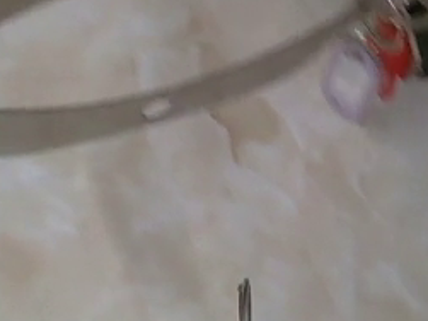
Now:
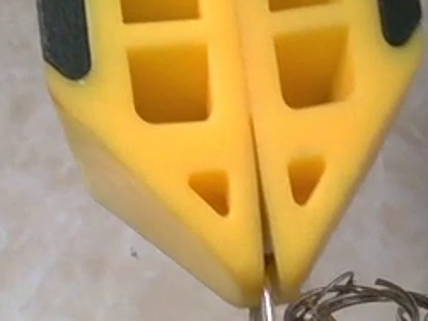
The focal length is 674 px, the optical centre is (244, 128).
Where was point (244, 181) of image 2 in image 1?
moved
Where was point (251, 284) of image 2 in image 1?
moved
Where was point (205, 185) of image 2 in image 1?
moved
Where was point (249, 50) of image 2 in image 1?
moved
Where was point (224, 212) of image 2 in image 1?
moved
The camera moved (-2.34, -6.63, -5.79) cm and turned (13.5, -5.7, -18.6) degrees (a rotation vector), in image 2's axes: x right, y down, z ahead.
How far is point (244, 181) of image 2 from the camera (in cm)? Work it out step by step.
In image 1: it moved, so can't triangulate
Depth by eye: about 8.5 cm
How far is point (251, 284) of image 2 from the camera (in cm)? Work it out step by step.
In image 1: it moved, so can't triangulate
Depth by eye: about 8.5 cm
